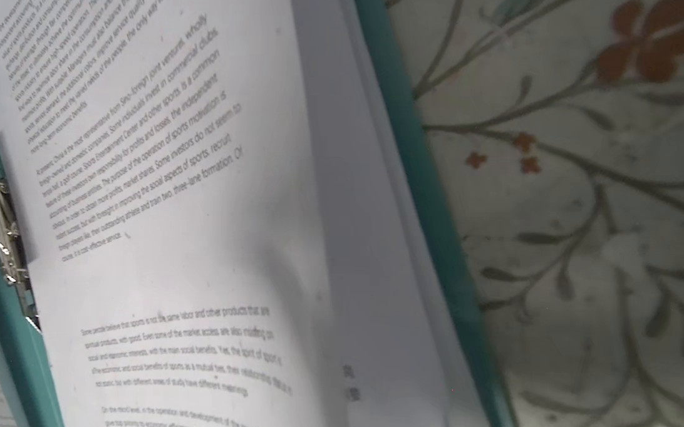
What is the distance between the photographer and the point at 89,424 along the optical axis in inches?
7.93

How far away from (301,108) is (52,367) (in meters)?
0.210

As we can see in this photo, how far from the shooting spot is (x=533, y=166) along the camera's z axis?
10.8cm

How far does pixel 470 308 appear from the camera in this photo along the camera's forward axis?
117 millimetres

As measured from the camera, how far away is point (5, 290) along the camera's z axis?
0.732ft

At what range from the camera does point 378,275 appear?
4.96 inches

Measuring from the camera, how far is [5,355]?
23.4 centimetres

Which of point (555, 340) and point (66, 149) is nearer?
point (555, 340)

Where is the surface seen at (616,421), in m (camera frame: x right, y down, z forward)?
(0.057, 0.043, 0.111)

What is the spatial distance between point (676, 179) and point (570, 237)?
19 millimetres

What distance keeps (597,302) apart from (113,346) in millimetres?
180

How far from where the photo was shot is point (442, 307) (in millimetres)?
120

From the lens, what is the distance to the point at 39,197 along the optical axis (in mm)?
189

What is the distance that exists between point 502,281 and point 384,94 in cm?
5.2

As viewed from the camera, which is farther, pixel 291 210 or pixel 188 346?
pixel 188 346

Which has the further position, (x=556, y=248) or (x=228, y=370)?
(x=228, y=370)

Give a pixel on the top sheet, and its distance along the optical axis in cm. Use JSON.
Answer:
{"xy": [201, 181], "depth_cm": 14.2}

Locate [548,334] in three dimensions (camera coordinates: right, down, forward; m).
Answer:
(0.045, 0.026, 0.113)
